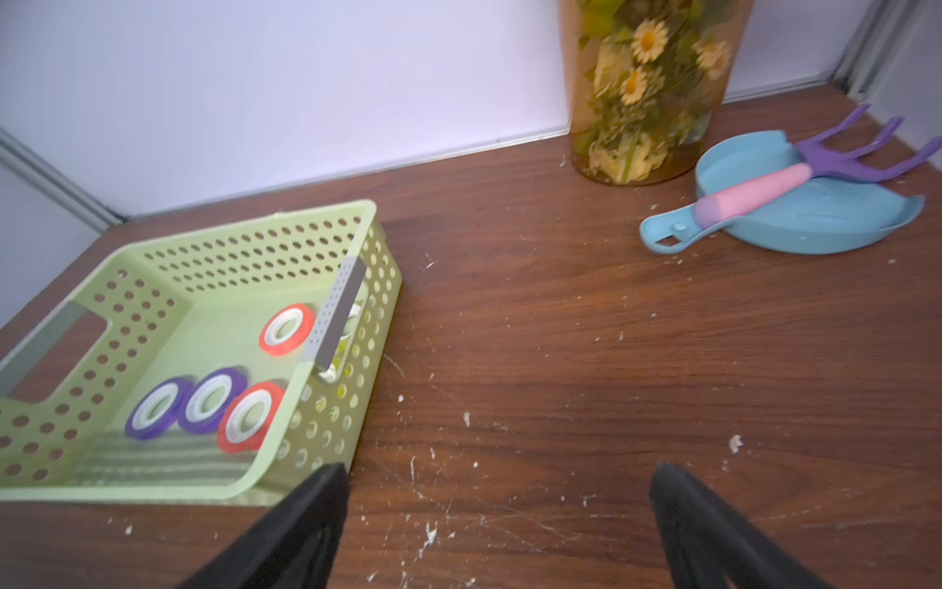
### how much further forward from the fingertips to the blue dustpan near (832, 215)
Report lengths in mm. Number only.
204

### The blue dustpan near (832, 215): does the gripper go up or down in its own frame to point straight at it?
up

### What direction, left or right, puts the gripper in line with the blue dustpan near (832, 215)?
right

